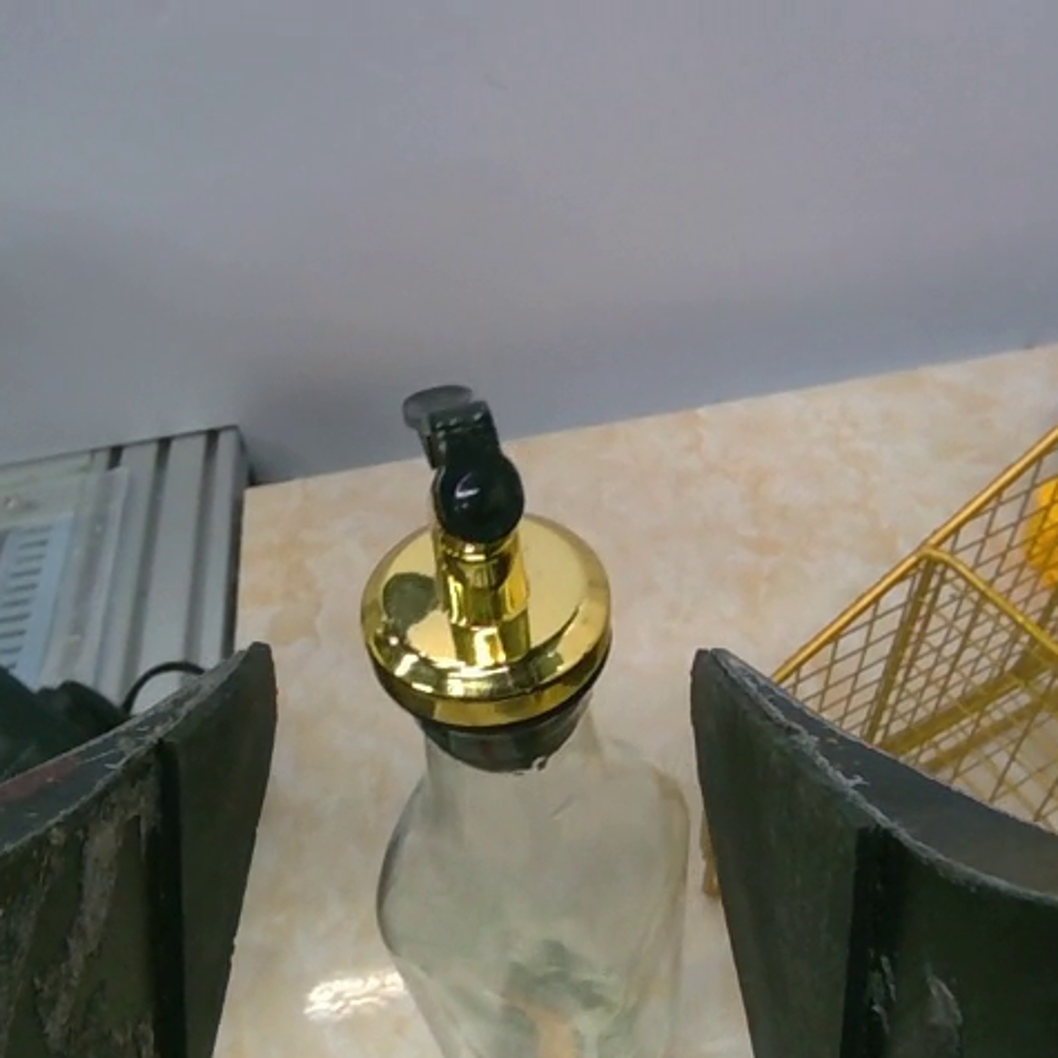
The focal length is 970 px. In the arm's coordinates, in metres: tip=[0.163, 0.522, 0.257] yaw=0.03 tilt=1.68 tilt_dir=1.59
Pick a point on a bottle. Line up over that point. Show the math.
Bottle: at (531, 889)
Where the gripper would land: (482, 673)
Gap right in the image ≈ 0.004 m
Gap up in the image ≈ -0.012 m
Image right, in the arm's axes = (cos(yaw), sin(yaw)) = (cos(0.03), sin(0.03)) = (1.000, 0.030)
Image up, in the arm's axes = (-sin(yaw), cos(yaw)) = (-0.030, 1.000)
Move = gap right · image right + gap up · image up = 0.004 · (1.000, 0.030) + (-0.012) · (-0.030, 1.000) = (0.004, -0.012) m
Goal = tip + move = (0.163, 0.522) + (0.004, -0.012) = (0.167, 0.510) m
Distance to move = √(0.004² + (-0.012)²) = 0.013 m
Already lined up (within 0.02 m)? 0.013 < 0.02, so yes
